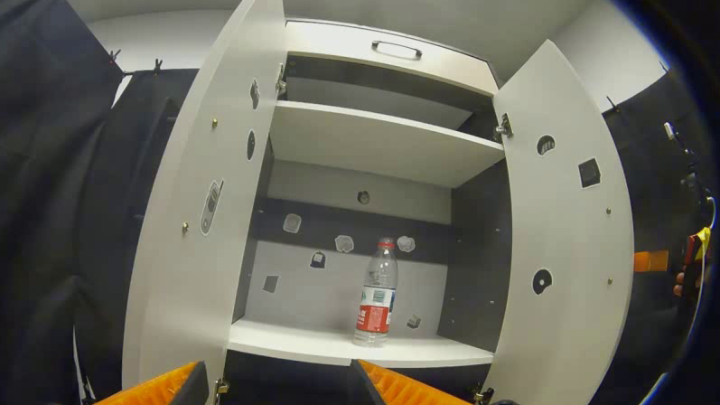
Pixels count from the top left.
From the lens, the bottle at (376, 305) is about 473 millimetres away.
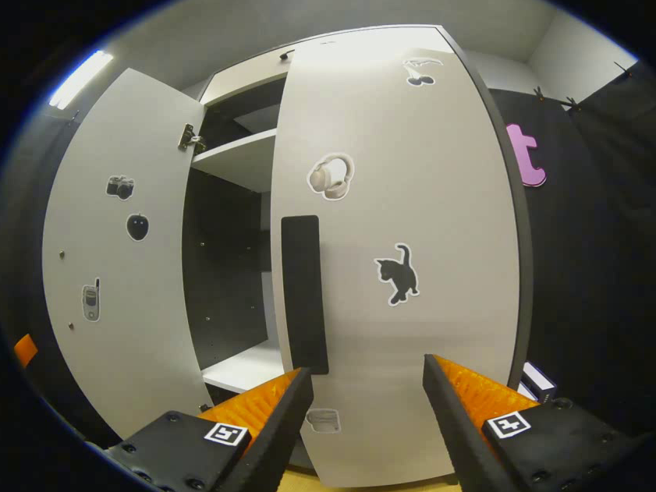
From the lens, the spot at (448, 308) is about 213 millimetres away.
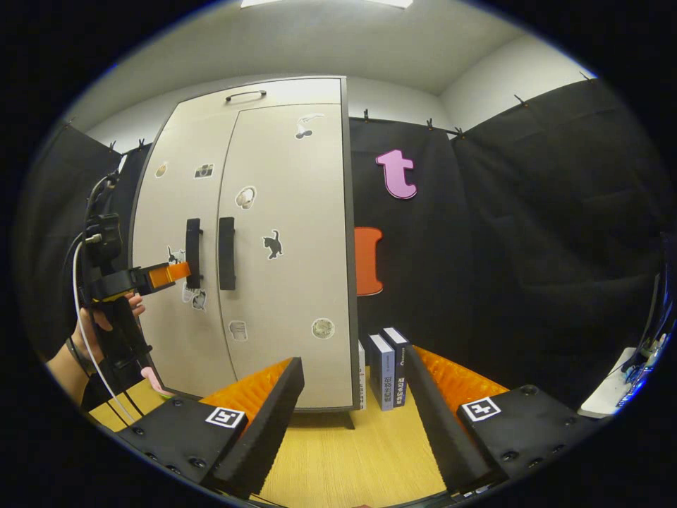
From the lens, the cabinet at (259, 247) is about 403 millimetres away.
